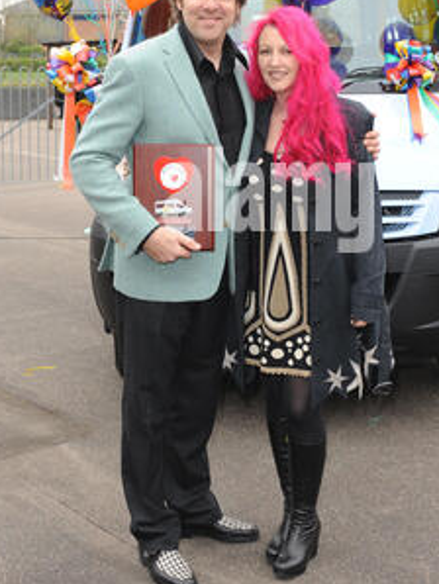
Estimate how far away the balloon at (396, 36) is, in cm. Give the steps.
Opposite edges: (380, 48), (412, 27)
Real span ≈ 19.9 cm
Span in the image = sqrt((412 - 380)^2 + (48 - 27)^2) = 38 px
Focal length ≈ 890 px
Depth = focal length * real span / span in the image = 890 * 19.9 / 38 = 466.1 cm
